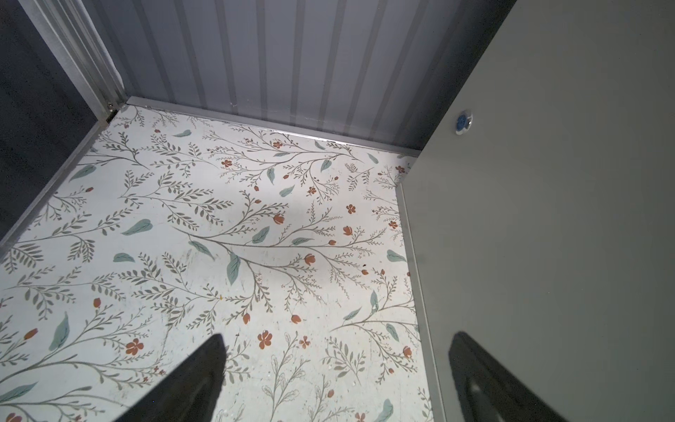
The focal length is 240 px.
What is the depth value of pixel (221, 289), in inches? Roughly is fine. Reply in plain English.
Along the camera's viewing axis, pixel (221, 289) is 11 inches out.

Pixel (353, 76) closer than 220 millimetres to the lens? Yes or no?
no

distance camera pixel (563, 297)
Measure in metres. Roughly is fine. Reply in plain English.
Pixel (563, 297) lies at roughly 0.16 metres from the camera.

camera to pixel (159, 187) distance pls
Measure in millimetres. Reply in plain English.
Pixel (159, 187) sits 338 millimetres from the camera.

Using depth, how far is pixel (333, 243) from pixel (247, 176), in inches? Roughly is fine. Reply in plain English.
As the crow flies, pixel (333, 243) to pixel (247, 176) is 7 inches.

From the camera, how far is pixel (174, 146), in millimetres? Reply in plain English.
The estimated depth of pixel (174, 146) from the camera is 381 millimetres.

